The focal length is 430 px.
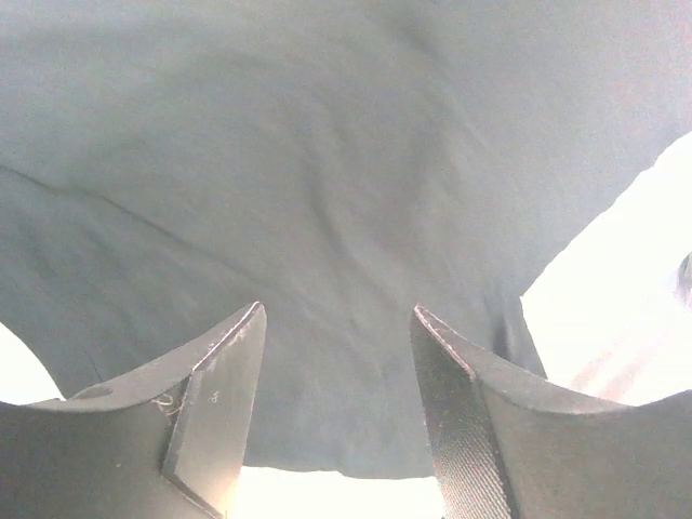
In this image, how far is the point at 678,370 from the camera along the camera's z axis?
1.949 feet

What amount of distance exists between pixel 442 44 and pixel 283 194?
5.99 inches

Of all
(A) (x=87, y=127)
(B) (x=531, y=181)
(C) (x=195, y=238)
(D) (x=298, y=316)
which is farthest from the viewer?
(B) (x=531, y=181)

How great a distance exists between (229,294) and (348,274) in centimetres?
8.3

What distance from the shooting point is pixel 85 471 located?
2.08 inches

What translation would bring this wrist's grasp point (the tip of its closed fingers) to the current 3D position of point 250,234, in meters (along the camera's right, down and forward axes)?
(-0.050, -0.035, 0.102)

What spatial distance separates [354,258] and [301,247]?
0.136 ft

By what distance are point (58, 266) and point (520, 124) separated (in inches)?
13.11

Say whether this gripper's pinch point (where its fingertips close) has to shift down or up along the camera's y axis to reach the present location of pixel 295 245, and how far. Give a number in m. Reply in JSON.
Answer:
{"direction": "up", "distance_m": 0.029}

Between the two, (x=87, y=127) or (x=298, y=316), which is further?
(x=298, y=316)

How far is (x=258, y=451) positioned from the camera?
0.943 ft

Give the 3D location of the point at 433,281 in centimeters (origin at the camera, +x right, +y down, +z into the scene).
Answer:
(7.4, 1.4, 33.1)

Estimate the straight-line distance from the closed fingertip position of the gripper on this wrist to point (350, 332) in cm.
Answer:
15.8

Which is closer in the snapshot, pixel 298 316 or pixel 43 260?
pixel 43 260

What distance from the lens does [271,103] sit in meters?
0.24

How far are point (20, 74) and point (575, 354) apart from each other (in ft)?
1.69

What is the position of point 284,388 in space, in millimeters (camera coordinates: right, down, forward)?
(-35, 84, 285)

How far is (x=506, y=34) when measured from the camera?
31.0 centimetres

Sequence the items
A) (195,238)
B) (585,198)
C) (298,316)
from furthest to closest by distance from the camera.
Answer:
(585,198), (298,316), (195,238)

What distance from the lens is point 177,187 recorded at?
0.747 ft

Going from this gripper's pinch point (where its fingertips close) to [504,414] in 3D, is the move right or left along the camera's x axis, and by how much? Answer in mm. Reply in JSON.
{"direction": "right", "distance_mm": 27}

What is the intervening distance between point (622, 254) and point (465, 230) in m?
0.24

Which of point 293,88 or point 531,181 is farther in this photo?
point 531,181

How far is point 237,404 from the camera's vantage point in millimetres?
115

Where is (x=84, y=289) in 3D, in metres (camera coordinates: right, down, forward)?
(-0.129, 0.013, 0.214)

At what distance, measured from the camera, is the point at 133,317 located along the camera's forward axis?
0.23 metres

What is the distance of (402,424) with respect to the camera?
0.35 m
